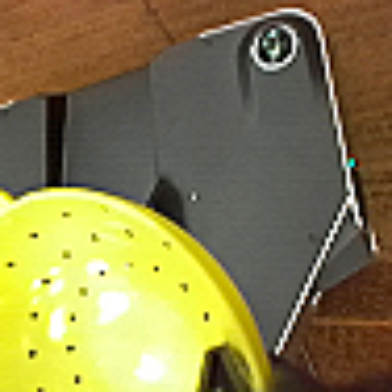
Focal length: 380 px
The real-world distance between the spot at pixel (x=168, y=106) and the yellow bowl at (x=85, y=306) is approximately 38.2cm.
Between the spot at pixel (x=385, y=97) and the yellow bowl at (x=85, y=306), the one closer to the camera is the yellow bowl at (x=85, y=306).
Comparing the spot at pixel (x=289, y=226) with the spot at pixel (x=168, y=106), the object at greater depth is the spot at pixel (x=168, y=106).
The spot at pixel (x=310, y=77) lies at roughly 43.7cm from the camera.
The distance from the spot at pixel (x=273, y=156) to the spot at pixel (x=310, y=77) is 10.0cm.
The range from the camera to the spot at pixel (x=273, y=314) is 40.1cm.
